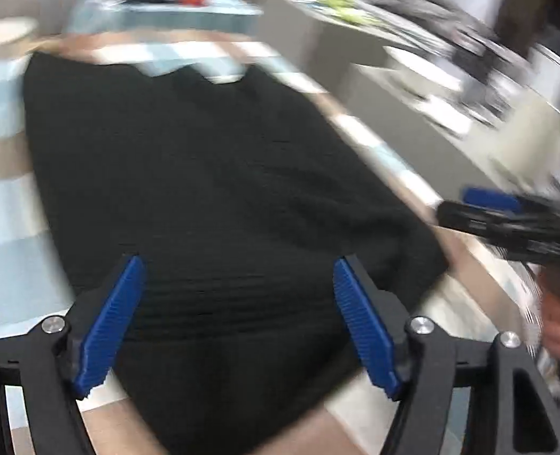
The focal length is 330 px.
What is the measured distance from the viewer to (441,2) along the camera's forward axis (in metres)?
2.447

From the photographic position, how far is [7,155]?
0.244m

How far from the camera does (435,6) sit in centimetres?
241.8

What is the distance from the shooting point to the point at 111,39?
0.526 meters

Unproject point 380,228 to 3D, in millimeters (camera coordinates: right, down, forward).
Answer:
(99, 3, 315)

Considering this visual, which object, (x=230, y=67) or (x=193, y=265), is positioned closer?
(x=193, y=265)

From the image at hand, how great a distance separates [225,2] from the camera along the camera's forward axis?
4.357 ft

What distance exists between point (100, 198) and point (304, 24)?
3.003ft

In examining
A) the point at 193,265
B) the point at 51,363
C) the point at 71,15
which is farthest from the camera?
the point at 71,15

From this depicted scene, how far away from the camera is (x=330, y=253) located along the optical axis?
11.37 inches

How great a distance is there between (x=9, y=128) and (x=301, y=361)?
1.239 feet

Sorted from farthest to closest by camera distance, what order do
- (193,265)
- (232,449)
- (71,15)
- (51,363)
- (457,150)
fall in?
(71,15)
(457,150)
(193,265)
(232,449)
(51,363)

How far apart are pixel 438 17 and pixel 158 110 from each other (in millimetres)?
3244

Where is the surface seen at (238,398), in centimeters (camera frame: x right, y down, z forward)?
(-2.2, 10.8, 18.4)

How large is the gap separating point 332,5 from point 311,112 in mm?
863

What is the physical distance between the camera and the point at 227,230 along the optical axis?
27.4 centimetres

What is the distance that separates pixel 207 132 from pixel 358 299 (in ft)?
1.010

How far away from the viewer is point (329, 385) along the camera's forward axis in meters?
0.214

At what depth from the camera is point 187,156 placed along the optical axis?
321 millimetres

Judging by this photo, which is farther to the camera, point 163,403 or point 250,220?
point 250,220

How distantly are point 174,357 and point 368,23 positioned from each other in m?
1.314

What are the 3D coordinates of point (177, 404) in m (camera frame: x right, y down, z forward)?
(-0.056, 0.109, 0.170)

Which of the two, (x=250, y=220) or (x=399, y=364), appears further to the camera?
(x=250, y=220)
